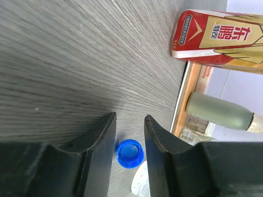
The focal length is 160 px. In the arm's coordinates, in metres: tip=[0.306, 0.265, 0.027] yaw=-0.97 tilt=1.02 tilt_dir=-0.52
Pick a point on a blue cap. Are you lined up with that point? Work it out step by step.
Blue cap: pixel (130, 153)
Spot straight below the gripper: (116, 112)
Error right in the picture ~ 0.006 m
Error up in the picture ~ -0.054 m
Picture right, in the arm's axes = (cos(yaw), sin(yaw)) = (cos(-0.97), sin(-0.97)) = (0.565, -0.825)
Picture up, in the arm's axes = (-sin(yaw), cos(yaw)) = (0.825, 0.565)
Move = error right * picture right + error up * picture up = 0.006 * (0.565, -0.825) + (-0.054) * (0.825, 0.565) = (-0.041, -0.035) m
Goal = tip + move = (0.306, 0.265) + (-0.041, -0.035) = (0.265, 0.230) m
Distance to move = sqrt((-0.041)**2 + (-0.035)**2) = 0.054 m
Lined up (within 0.02 m)? 0.054 >= 0.02, so no
